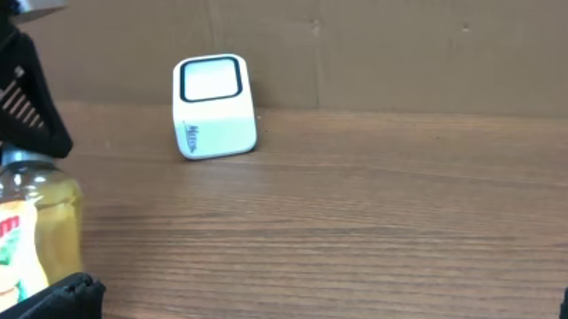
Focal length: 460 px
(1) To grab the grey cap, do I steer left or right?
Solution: Left.
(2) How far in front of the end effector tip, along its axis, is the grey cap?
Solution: 176 millimetres.
